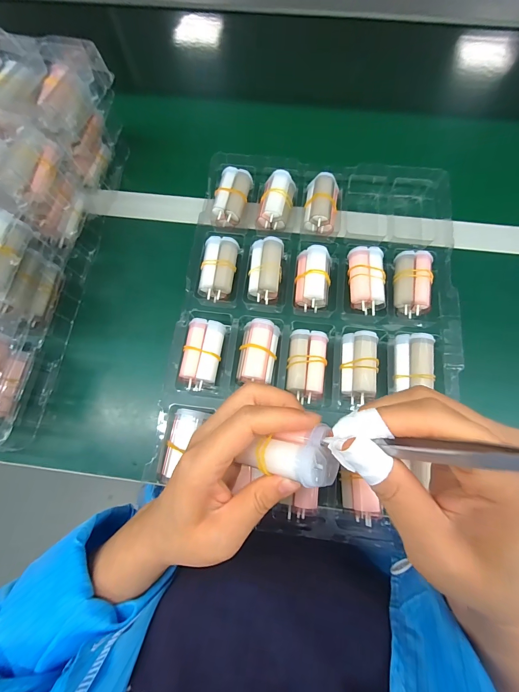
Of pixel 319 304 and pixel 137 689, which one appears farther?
pixel 319 304

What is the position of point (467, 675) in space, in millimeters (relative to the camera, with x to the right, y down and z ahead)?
(103, 163, 153)

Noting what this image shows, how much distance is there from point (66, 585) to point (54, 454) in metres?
0.135

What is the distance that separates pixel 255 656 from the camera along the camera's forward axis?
0.550 ft

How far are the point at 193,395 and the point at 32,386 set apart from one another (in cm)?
16.4

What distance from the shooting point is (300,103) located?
4.994 ft

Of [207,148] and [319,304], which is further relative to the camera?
[207,148]

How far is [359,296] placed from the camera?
12.58 inches

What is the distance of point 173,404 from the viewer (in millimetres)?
291

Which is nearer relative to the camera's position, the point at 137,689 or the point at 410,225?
the point at 137,689

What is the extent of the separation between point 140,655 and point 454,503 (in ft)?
0.608

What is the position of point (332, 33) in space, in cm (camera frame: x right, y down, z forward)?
(31.4, -135.0, 134.3)

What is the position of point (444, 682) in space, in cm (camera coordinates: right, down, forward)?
(9.4, 17.1, 15.8)

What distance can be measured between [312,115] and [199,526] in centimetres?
187.2

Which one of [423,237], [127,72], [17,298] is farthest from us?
[127,72]

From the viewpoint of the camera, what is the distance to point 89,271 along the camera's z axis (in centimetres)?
35.9

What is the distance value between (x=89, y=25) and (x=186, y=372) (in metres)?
1.209

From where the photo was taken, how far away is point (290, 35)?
53.31 inches

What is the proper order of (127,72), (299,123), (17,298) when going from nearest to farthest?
(17,298), (127,72), (299,123)

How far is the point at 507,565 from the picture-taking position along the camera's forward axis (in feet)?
0.399

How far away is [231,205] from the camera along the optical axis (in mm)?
353

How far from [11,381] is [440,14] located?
6.341 feet

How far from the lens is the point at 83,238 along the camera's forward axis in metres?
0.364
